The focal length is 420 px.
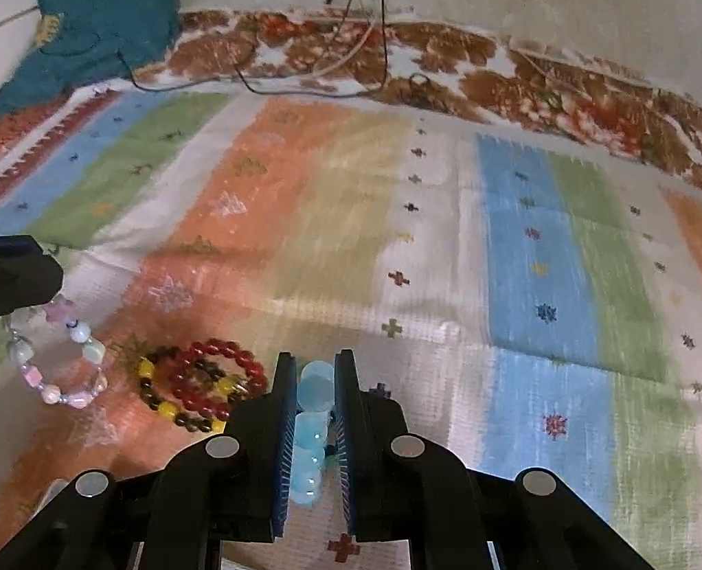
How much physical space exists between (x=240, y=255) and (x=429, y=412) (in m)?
0.22

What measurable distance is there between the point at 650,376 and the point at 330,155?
43.4 cm

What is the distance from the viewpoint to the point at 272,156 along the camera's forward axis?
1.613ft

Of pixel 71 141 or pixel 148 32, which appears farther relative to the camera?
pixel 148 32

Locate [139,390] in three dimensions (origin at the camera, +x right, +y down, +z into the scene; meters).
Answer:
(-0.155, 0.080, 0.277)

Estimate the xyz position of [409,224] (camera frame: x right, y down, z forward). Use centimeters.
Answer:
(5.9, -6.1, 42.5)

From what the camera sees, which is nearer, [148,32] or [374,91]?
[374,91]

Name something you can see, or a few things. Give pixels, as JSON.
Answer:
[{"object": "red bead bracelet", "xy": [220, 367]}, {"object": "light blue bead bracelet", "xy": [311, 436]}]

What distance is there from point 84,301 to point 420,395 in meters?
0.29

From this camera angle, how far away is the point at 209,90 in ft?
2.04

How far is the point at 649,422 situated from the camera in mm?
284

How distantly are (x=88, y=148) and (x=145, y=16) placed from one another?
1.561 ft

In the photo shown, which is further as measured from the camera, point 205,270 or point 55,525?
point 205,270

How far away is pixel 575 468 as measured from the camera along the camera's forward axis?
261 mm

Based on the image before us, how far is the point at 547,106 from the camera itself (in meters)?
0.67

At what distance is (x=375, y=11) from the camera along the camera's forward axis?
80.3 cm

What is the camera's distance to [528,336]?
338mm

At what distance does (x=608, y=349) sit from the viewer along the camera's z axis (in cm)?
33.4
